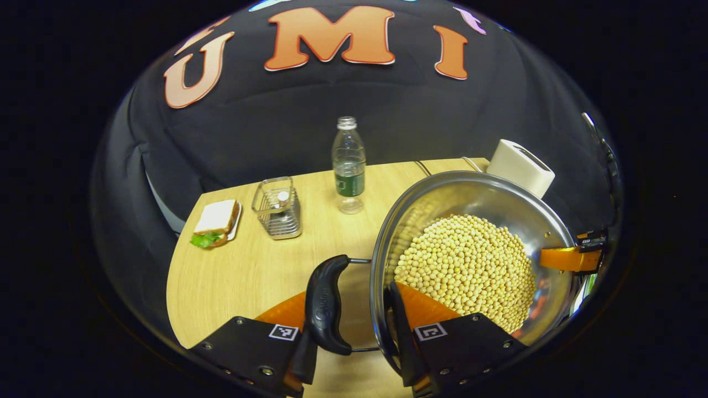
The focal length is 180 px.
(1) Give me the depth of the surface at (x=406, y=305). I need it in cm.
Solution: 9.5 centimetres
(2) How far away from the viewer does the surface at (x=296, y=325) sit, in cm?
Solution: 7.5 centimetres
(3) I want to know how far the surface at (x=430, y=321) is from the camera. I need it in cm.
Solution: 7.2 centimetres
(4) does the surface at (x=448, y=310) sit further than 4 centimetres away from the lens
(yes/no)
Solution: Yes
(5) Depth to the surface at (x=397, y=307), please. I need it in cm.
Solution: 9.3 centimetres
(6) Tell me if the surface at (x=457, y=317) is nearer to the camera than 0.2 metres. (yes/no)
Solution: Yes
